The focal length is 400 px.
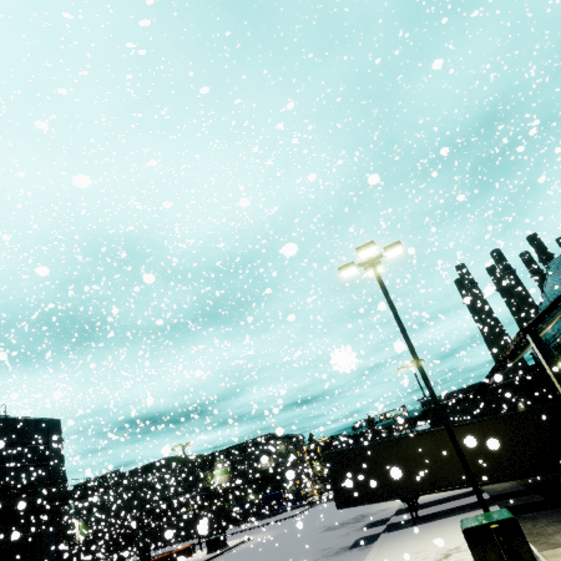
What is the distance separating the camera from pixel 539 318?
12.4 metres

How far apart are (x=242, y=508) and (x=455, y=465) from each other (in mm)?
60605

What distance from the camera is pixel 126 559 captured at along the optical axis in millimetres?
62683

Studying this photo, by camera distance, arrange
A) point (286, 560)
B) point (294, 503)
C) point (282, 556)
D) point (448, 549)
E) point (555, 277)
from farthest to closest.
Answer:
1. point (294, 503)
2. point (555, 277)
3. point (282, 556)
4. point (286, 560)
5. point (448, 549)

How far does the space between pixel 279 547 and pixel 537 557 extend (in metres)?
21.2

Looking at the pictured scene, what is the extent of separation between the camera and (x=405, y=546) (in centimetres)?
1483

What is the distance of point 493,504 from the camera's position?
1806 centimetres

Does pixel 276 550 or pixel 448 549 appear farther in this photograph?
pixel 276 550

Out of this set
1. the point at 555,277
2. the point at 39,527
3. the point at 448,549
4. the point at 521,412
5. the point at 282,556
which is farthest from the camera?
the point at 39,527

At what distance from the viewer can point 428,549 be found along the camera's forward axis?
1352 centimetres

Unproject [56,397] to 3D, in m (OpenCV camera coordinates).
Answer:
(-5.24, 2.76, 8.89)

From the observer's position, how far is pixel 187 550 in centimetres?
3428

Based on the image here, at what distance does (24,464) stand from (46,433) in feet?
11.8

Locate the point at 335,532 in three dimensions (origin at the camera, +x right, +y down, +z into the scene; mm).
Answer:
(3557, 16650, 25338)

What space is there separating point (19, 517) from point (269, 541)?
2022cm

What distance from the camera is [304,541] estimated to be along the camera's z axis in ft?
83.9

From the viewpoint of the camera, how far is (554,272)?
78.3 ft

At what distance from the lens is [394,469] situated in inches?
237

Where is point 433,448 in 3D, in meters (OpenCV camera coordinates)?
(7.32, 8.22, 19.22)

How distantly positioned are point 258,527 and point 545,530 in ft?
139

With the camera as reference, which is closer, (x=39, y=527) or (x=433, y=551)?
(x=433, y=551)

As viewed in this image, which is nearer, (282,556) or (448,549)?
(448,549)

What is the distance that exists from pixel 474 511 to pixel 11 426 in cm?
3533
